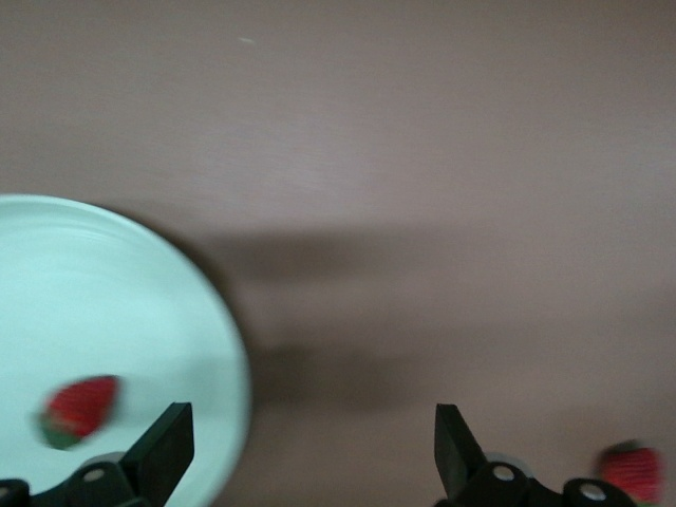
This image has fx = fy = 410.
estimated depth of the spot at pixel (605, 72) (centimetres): 24.4
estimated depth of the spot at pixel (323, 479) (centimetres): 25.3
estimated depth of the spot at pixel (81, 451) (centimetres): 22.8
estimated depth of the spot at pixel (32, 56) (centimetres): 21.1
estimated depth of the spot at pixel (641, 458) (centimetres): 26.2
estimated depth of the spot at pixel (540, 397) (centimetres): 26.2
